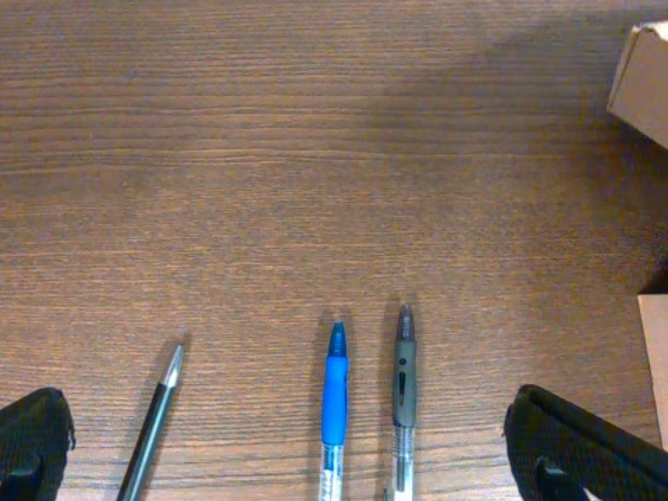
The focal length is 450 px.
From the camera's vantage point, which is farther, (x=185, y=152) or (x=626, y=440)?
(x=185, y=152)

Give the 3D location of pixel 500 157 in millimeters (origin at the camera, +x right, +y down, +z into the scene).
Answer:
(87, -49, 245)

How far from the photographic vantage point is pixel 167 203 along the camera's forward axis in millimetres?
231

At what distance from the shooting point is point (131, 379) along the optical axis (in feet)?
0.72

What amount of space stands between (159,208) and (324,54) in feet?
0.40

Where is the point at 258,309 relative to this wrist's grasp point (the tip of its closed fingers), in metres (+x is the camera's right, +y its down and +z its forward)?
(-0.030, -0.004, 0.133)

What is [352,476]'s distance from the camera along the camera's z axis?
0.22m

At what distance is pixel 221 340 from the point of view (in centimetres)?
22.4

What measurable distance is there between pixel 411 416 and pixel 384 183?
11.7cm

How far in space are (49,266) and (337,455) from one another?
0.572 feet

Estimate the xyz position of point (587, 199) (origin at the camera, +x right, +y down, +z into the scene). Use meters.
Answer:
(0.131, -0.026, 0.245)

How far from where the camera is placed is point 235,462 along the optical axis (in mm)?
218

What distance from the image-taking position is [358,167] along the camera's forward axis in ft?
0.79

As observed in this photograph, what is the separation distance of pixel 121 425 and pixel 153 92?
175 millimetres

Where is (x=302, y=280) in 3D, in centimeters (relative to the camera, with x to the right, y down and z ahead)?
(-1.6, 1.5, 23.1)

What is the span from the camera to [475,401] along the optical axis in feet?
0.75

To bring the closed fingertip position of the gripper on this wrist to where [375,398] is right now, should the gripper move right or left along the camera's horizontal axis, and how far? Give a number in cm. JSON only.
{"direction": "right", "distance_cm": 2.9}

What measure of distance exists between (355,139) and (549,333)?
139 millimetres

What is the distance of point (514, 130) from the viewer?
24.7 centimetres

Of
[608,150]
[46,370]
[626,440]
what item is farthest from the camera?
[608,150]

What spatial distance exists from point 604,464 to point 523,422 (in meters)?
0.02

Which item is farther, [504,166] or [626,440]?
[504,166]

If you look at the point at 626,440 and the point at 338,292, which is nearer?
the point at 626,440

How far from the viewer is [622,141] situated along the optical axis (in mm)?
250

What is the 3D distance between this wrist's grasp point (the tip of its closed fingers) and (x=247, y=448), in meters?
0.14

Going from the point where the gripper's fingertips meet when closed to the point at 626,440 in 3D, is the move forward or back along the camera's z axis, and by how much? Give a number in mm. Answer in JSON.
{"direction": "back", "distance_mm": 23}

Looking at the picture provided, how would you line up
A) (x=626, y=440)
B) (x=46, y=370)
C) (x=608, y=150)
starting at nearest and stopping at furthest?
(x=626, y=440), (x=46, y=370), (x=608, y=150)
